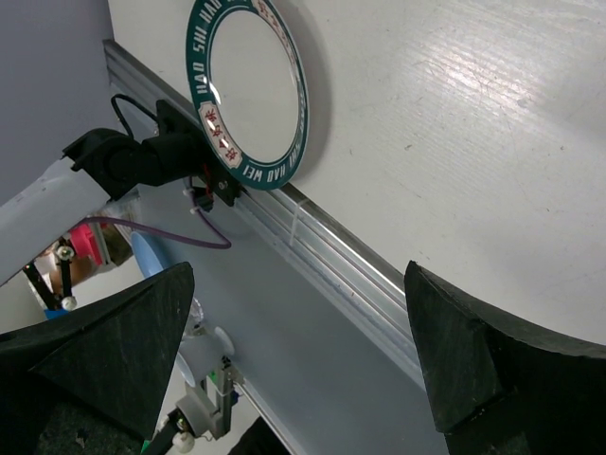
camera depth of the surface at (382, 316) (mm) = 374
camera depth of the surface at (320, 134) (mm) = 342
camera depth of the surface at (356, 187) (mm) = 335
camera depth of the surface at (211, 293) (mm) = 723
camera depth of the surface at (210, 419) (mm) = 981
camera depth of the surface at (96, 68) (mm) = 641
